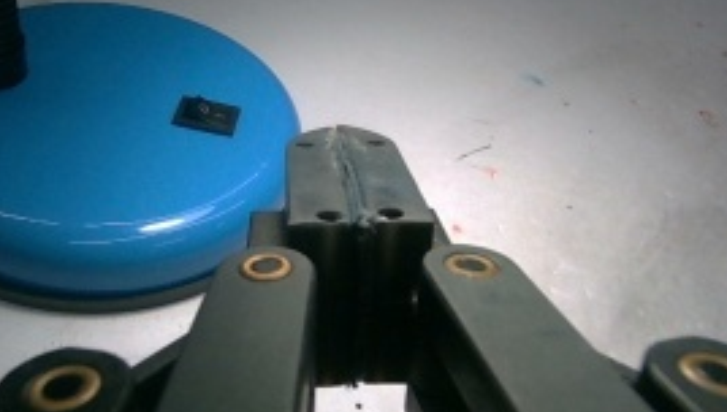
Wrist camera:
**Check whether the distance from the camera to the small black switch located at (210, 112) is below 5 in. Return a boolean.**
False

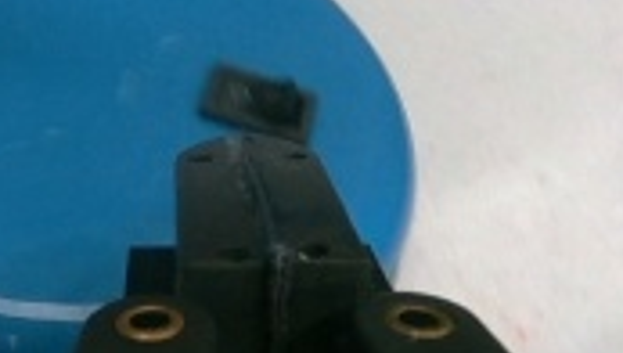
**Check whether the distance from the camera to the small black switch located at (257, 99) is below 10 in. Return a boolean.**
True

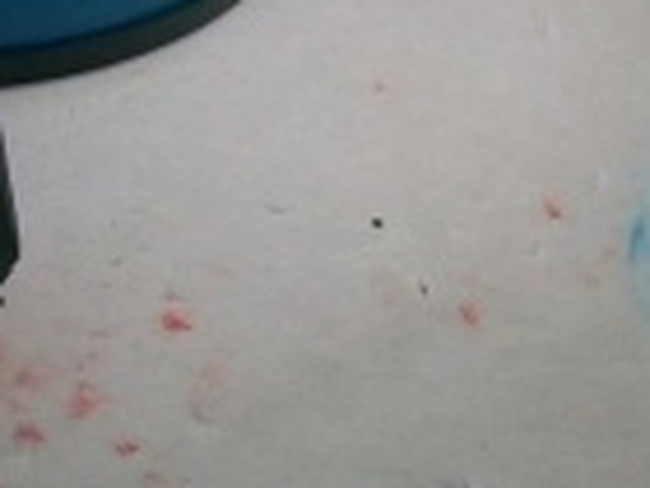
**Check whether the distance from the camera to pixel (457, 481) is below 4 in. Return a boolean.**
False

